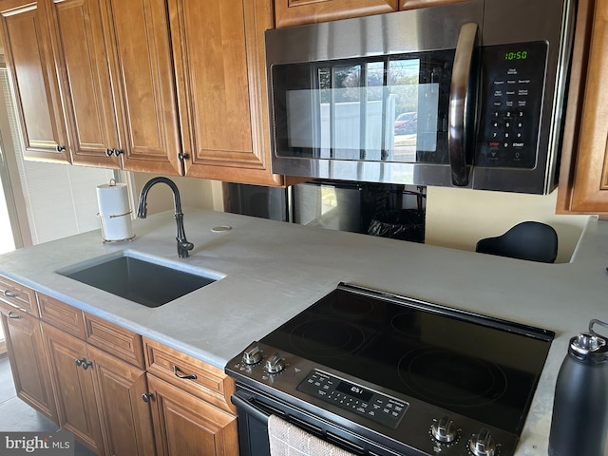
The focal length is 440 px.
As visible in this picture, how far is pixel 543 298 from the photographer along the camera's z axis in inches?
53.0

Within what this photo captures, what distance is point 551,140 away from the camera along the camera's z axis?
967 mm

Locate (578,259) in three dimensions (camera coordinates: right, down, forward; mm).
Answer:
(1015, 118, 1624)

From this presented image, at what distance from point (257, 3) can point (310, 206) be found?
1651 millimetres

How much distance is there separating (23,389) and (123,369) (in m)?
1.03

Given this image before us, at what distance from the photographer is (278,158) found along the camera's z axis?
4.57 ft

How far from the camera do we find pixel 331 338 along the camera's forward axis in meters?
1.20

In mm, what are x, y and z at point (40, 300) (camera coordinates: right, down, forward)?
(-1028, 283, 1709)

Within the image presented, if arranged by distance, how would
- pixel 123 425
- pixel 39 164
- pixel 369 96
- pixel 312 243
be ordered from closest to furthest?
pixel 369 96
pixel 123 425
pixel 312 243
pixel 39 164

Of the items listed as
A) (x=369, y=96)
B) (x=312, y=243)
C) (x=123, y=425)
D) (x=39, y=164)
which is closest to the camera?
(x=369, y=96)

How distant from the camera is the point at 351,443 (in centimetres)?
93

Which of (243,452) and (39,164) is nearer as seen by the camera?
(243,452)

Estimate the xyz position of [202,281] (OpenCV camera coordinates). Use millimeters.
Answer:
(-396, 210, 1718)

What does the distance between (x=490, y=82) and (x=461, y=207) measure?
170 centimetres

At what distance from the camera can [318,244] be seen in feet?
6.28

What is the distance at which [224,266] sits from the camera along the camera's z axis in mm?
1704

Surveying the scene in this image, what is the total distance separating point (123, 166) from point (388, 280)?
4.10 ft

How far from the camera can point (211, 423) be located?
1.23 m

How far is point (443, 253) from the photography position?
177cm

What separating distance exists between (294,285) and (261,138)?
51cm

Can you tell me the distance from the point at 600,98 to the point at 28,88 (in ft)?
7.93

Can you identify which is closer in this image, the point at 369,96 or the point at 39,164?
the point at 369,96

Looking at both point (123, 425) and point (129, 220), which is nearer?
point (123, 425)
